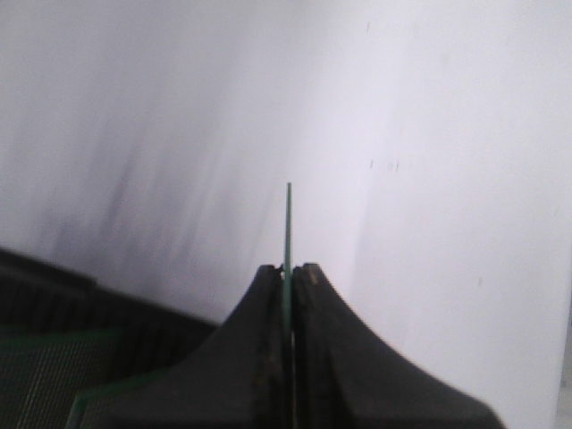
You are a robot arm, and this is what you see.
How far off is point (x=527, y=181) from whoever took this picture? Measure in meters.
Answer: 0.279 meters.
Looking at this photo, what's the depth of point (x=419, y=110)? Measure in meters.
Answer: 0.286 meters.
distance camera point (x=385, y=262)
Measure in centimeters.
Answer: 26.6 centimeters.
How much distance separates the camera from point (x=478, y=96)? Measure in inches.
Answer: 11.4 inches.
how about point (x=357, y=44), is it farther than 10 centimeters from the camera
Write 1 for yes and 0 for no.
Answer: 1
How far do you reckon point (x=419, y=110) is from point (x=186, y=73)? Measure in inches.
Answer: 5.9 inches.
